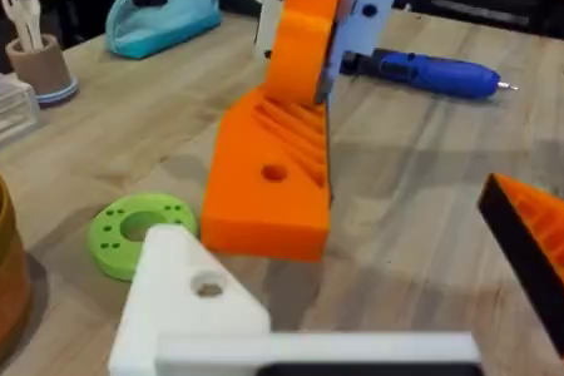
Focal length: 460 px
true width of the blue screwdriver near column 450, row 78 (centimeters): 4.2
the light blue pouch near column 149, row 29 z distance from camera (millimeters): 683
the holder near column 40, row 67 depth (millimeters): 542
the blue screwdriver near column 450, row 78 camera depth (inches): 23.5
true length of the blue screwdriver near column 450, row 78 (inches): 8.8
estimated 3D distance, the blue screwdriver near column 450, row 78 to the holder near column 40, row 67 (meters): 0.512
